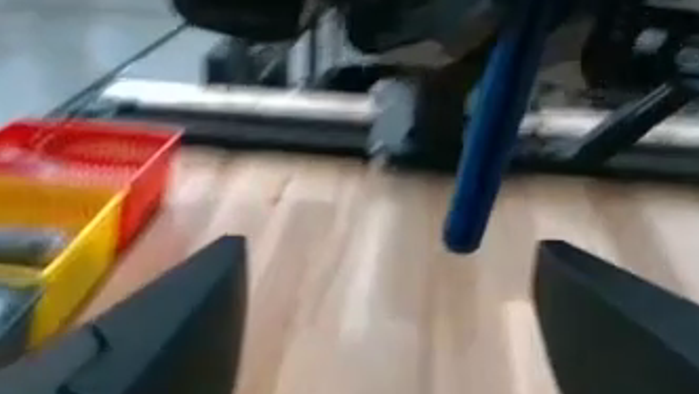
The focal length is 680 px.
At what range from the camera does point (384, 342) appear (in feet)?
1.390

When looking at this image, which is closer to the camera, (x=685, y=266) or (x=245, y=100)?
(x=685, y=266)

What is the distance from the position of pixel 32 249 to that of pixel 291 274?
173 mm

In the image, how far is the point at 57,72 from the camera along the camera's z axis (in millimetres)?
3689

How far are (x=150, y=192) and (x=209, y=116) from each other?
0.217m

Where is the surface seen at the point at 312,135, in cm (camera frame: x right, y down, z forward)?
(-3.8, -6.2, 68.7)

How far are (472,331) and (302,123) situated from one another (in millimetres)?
355

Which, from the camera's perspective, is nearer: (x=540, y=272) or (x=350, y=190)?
(x=540, y=272)

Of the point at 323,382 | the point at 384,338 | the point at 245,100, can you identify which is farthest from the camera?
the point at 245,100

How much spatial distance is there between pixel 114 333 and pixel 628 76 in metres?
0.170

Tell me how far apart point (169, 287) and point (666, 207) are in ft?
1.921

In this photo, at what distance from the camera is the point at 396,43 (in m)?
0.182

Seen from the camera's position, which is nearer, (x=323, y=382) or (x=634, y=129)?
(x=323, y=382)

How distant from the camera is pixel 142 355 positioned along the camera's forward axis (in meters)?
0.069

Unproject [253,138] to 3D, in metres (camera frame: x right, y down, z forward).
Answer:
(-0.097, -0.060, 0.683)

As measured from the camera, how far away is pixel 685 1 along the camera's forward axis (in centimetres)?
19.4

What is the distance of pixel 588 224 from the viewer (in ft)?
1.843

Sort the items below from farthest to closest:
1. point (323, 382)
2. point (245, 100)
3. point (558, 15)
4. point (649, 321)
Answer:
point (245, 100), point (323, 382), point (558, 15), point (649, 321)

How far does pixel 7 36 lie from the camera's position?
434.7cm

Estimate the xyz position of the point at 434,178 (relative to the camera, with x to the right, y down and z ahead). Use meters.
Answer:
(0.078, -0.018, 0.634)

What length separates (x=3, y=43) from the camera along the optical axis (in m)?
4.188

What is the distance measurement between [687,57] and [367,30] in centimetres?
9.6

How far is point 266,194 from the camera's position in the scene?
23.39 inches
